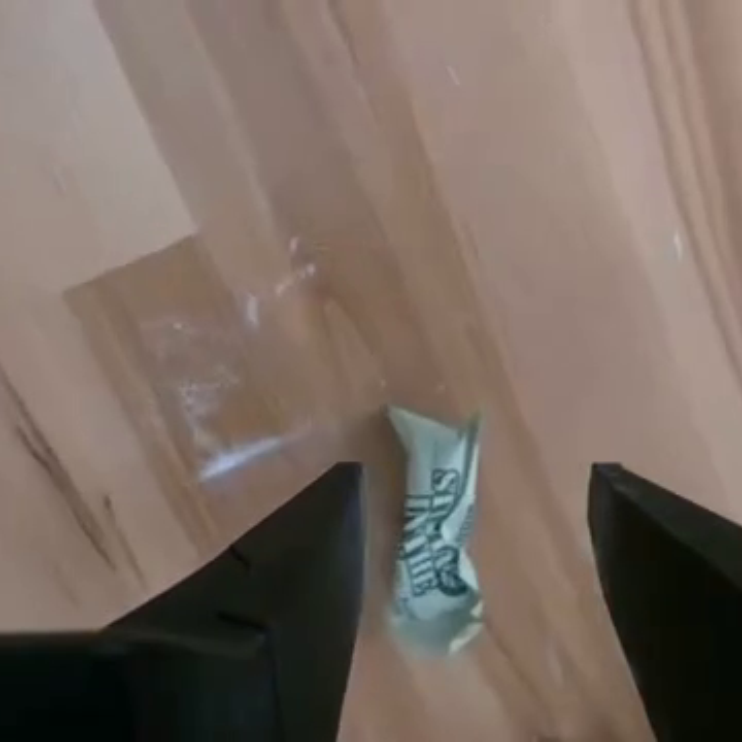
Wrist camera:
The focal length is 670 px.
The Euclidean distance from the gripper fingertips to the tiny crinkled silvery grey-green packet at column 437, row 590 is 52 mm.
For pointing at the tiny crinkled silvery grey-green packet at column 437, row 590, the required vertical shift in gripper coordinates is down.
